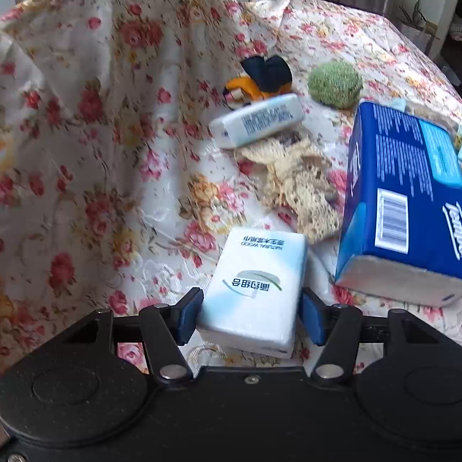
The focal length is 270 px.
[request] Depth from the camera, the green woolly ball as reference: is the white tissue pack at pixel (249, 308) closer or farther?
[reply] Closer.
[request] In the picture, would the white tissue pack be moved right or left to get to the blue box at pixel (407, 246)?
[reply] Right.
[request] Direction check: does moving the blue box at pixel (407, 246) to the floral cloth at pixel (103, 196) mean going left or right in the image?
[reply] Left.
[request] Answer farther or closer: relative to the camera, which way must the green woolly ball move to reach the blue box at pixel (407, 246)?
[reply] Closer.
